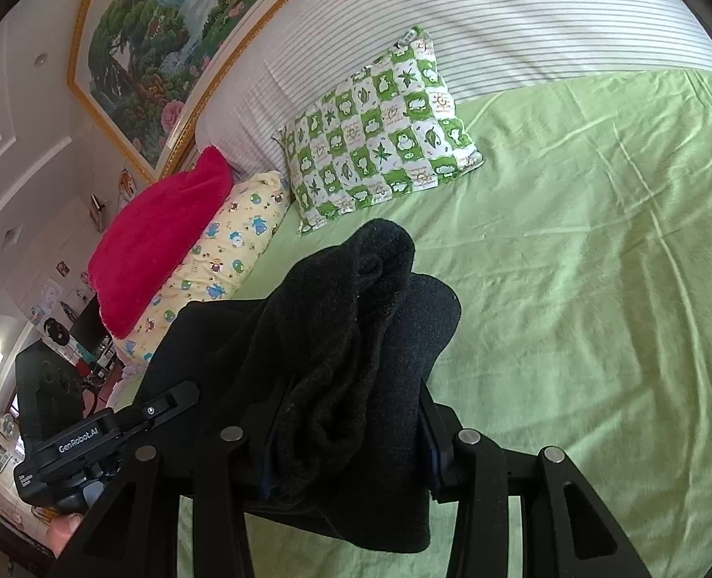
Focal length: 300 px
Please tell me the depth of the spot at (158,238) as seen from the camera. In cm, please. Reply in plain English. The depth of the spot at (158,238) is 50.2 centimeters.
Is pixel (495,232) nearer the camera than the spot at (352,350), or is it the reverse? Reply in plain English. When pixel (495,232) and the spot at (352,350) are compared by distance to the camera, the closer is the spot at (352,350).
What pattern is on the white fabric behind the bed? Thin stripes
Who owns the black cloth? I can't tell from the photo who owns it.
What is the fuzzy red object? A pillow or cushion
